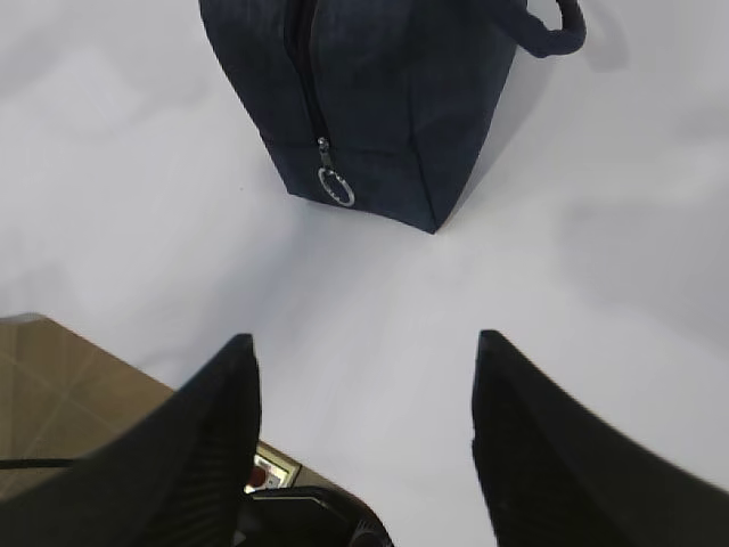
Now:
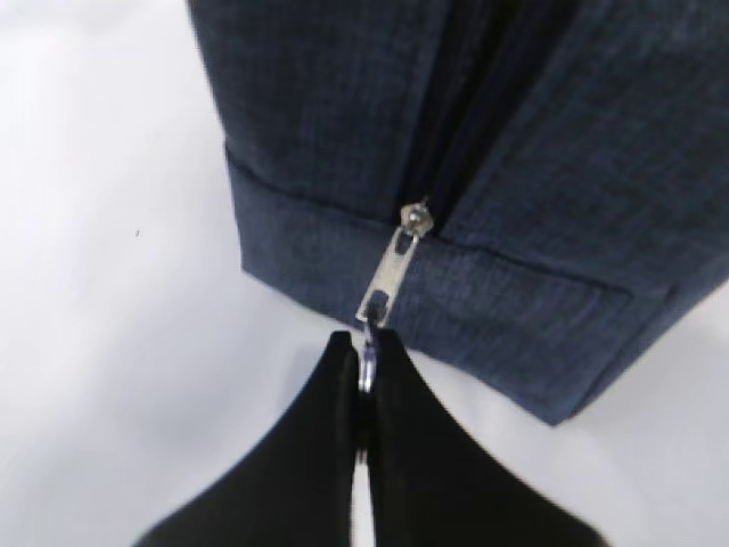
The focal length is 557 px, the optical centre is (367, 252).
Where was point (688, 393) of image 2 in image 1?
[504, 213]
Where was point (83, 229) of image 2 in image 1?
[216, 190]
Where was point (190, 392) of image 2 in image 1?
[274, 252]
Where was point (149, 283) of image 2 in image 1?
[250, 209]
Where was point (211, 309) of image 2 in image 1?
[279, 215]
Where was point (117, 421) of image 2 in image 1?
[245, 268]
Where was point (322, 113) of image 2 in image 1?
[281, 113]
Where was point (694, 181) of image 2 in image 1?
[371, 113]
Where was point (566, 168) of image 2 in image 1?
[343, 115]
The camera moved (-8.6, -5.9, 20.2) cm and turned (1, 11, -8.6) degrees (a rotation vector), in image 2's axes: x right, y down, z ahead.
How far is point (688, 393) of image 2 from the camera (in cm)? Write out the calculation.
Match in image 1: (504, 213)
Lens distortion: small
Without the rotation = (504, 213) rotated by (-1, -11, 8.6) degrees = (398, 236)
Disparity in x = 398 − 688 = -290 px
Pixels from centre = 398 − 367 = 31 px
Depth = (focal length × move right − pixels from centre × move ahead) / disparity = (557 × (-8.6) − 31 × 20.2) / (-290) = (-4790.2 − 626.2) / (-290) = -5416.4 / (-290) = 18.7 cm
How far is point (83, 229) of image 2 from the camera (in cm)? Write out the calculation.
Match in image 1: (216, 190)
Lens distortion: small
Without the rotation = (216, 190) rotated by (-1, -11, 8.6) degrees = (106, 164)
Disparity in y = 164 − 229 = -65 px
Pixels from centre = 164 − 252 = -88 px
Depth = (focal length × move down − pixels from centre × move ahead) / disparity = (557 × (-5.9) − (-88) × 20.2) / (-65) = (-3286.3 − (-1777.6)) / (-65) = -1508.7 / (-65) = 23.2 cm
